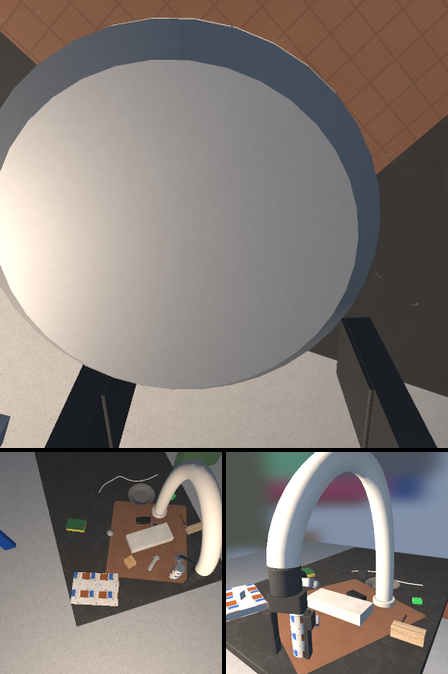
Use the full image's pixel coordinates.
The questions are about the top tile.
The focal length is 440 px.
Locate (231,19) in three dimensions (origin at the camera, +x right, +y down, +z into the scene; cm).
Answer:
(0.3, -7.7, 16.7)

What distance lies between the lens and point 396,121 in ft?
0.597

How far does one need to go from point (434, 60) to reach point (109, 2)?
126mm

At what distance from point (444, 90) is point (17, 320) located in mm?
1322

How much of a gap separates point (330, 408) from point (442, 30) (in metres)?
1.425

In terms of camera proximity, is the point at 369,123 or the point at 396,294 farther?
the point at 396,294

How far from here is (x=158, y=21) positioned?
0.159 feet

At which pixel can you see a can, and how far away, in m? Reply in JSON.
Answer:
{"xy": [178, 203], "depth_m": 0.053}

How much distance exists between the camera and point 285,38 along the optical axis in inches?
6.66

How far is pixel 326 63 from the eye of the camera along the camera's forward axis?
173 millimetres

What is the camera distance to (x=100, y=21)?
6.58 inches

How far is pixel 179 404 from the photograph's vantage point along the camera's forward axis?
4.577ft

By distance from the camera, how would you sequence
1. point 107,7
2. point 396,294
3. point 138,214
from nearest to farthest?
point 138,214 → point 107,7 → point 396,294

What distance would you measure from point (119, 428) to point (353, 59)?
0.154m

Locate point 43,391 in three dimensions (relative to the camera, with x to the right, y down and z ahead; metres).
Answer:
(-0.553, 0.513, 1.372)

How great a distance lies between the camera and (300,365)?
4.376ft

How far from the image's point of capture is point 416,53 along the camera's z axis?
0.171 metres
